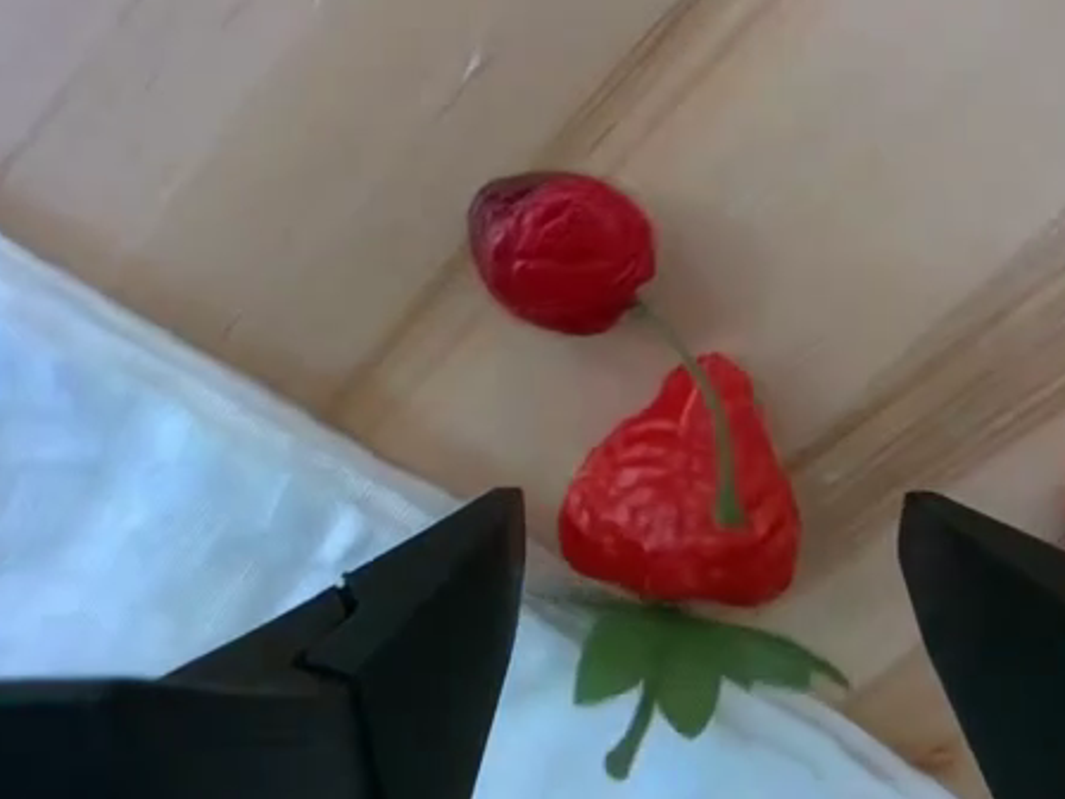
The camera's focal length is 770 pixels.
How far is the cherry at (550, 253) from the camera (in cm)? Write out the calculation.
True span ≈ 2.3 cm
Endpoints: (471, 253), (654, 253)
Span in pixels = 654 - 471 = 183 px
Depth = focal length × true span / span in pixels = 770 × 2.3 / 183 = 9.7 cm
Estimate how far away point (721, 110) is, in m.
0.10
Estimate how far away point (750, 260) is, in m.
0.11
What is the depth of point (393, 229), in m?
0.10
